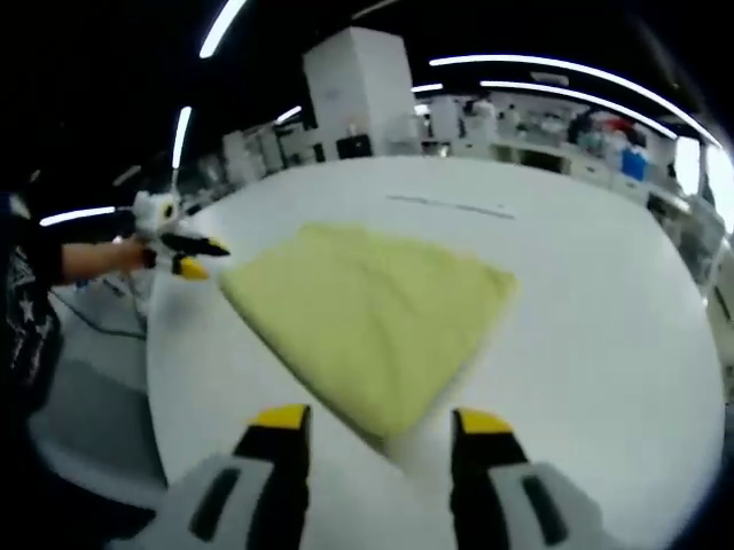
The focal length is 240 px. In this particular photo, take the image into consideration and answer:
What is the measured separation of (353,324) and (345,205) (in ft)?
1.230

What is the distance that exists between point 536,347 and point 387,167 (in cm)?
85.9

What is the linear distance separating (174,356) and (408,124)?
9.198ft

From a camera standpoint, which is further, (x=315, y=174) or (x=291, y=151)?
(x=291, y=151)

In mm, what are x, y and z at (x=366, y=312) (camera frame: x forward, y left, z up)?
(224, 9, -15)

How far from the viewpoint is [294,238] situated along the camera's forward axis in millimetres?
408

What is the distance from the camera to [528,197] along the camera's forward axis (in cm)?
42.1

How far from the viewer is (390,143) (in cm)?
250.7

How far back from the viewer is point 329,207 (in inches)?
20.59

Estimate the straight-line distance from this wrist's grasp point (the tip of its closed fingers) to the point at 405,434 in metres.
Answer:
0.033

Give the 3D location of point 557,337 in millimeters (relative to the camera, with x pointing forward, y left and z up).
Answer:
(162, -156, -36)

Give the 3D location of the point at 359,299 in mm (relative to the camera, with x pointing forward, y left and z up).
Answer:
(240, 16, -4)

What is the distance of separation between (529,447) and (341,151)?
9.956ft

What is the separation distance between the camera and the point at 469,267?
0.250m

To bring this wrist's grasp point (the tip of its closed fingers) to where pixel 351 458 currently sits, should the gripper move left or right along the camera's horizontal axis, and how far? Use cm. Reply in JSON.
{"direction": "left", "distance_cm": 2.6}

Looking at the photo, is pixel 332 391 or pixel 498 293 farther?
pixel 498 293

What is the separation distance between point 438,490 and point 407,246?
27.0 cm

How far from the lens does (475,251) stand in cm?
28.2

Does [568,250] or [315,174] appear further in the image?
[315,174]

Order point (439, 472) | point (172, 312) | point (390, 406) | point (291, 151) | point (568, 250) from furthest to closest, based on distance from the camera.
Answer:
point (291, 151) > point (172, 312) > point (568, 250) > point (390, 406) > point (439, 472)

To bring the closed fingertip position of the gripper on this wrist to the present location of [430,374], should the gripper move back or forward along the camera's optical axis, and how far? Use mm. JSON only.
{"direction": "forward", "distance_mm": 36}

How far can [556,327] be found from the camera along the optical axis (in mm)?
170

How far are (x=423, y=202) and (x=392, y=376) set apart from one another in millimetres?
384

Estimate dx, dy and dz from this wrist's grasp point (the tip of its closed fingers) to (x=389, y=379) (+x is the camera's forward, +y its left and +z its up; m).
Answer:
(0.038, 0.002, -0.005)

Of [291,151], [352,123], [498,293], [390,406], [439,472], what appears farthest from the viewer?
[291,151]

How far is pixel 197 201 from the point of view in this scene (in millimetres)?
3760

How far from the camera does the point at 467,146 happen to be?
6.150 feet
